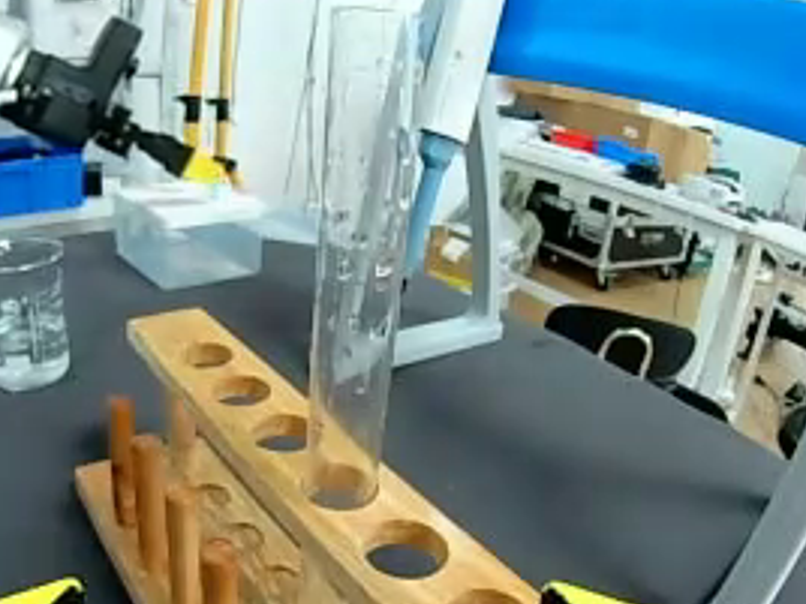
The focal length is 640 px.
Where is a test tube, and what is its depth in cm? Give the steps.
Pixel: (368, 178)
Edge pixels: (317, 255), (401, 261)
Size in the image = √((401 − 317)² + (261 − 255)²) = 84 px
Physical size ≈ 1.9 cm
Distance from the camera = focal length × physical size / size in the image = 640 × 1.9 / 84 = 14.5 cm
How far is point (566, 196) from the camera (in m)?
3.058
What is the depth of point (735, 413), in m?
1.969
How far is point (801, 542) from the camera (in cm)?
18.2
